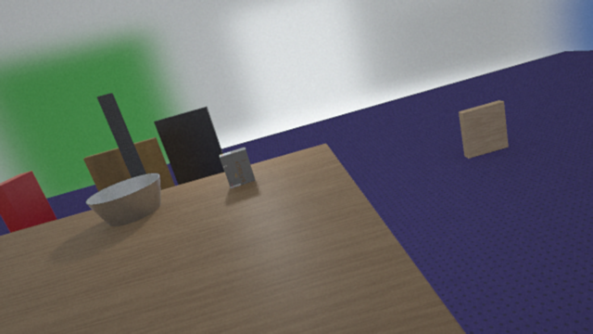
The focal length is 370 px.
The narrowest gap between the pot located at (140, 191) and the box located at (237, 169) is 15.9 centimeters.
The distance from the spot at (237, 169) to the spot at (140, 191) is 22.7 centimeters.
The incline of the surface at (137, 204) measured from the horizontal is 71°.
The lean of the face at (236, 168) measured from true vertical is 0°.
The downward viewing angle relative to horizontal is 17°.
